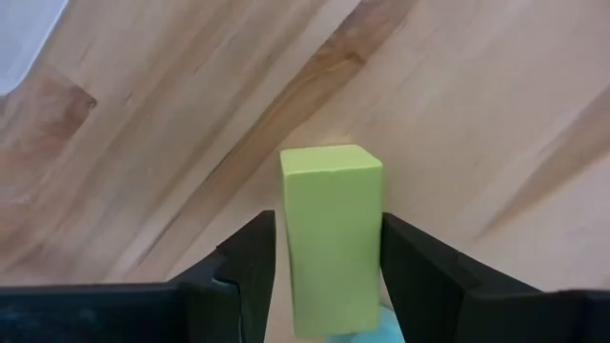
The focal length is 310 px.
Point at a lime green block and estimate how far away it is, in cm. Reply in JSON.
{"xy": [334, 174], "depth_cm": 8.9}
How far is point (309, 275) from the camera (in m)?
0.099
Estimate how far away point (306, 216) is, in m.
0.092
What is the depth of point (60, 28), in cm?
9.8
